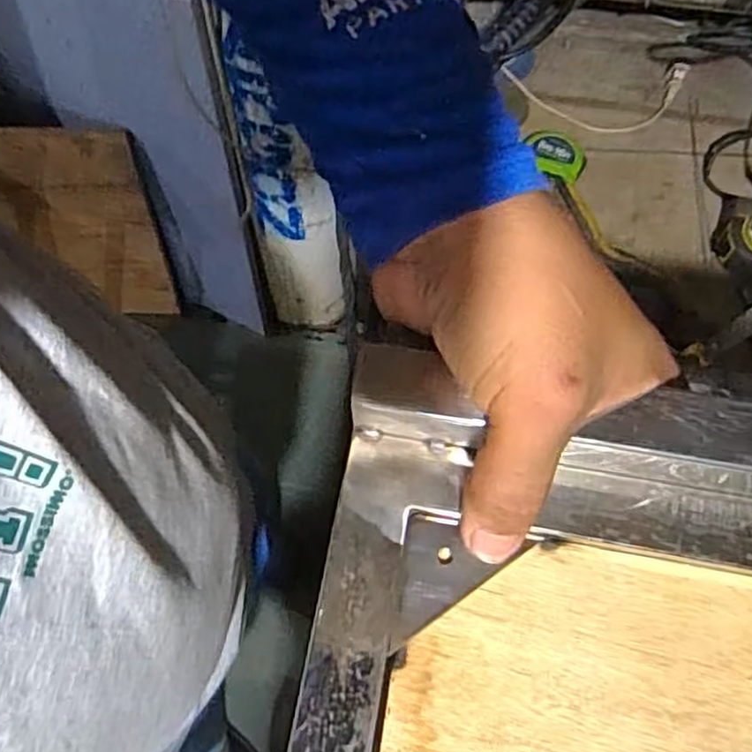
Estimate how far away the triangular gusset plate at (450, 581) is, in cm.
24.1
